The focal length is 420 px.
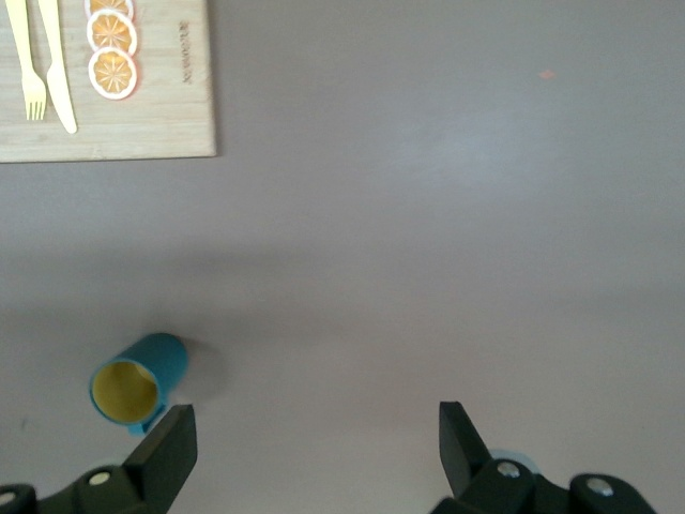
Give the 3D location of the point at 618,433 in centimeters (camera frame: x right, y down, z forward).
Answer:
(37.9, 24.2, 56.9)

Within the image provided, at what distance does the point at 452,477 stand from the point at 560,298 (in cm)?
48.3

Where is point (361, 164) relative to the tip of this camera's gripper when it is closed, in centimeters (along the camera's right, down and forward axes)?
(3.1, -17.8, 35.6)

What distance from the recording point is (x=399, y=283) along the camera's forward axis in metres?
0.542

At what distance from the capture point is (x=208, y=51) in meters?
0.490

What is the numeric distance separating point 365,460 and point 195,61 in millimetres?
565

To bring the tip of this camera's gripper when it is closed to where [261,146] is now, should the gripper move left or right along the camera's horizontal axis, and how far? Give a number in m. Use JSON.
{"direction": "left", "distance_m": 0.094}

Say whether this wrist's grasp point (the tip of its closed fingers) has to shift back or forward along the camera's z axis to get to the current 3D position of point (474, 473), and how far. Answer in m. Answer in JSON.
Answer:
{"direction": "back", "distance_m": 0.052}

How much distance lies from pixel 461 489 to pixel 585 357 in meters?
0.528

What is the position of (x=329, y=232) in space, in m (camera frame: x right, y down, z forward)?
(-0.021, -0.033, 0.533)

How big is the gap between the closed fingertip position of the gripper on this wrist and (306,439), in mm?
456

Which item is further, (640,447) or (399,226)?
(640,447)

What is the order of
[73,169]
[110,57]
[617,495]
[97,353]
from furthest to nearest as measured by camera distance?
1. [97,353]
2. [73,169]
3. [110,57]
4. [617,495]

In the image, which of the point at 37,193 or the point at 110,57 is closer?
the point at 110,57

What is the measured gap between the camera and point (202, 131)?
0.499m

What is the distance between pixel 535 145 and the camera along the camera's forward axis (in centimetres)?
51.4

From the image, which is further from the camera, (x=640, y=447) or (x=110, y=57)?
(x=640, y=447)

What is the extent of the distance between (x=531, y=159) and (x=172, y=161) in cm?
45.1

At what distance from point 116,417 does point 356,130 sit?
0.442 metres

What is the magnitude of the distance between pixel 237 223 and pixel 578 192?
0.437 metres

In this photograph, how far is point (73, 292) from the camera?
546mm

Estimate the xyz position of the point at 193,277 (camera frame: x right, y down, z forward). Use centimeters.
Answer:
(-20.0, 2.5, 54.3)

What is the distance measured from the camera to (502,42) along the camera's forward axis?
0.497m

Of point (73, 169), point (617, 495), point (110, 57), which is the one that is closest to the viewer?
point (617, 495)

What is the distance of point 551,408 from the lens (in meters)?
0.565

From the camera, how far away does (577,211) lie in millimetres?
526

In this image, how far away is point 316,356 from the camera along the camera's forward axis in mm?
557
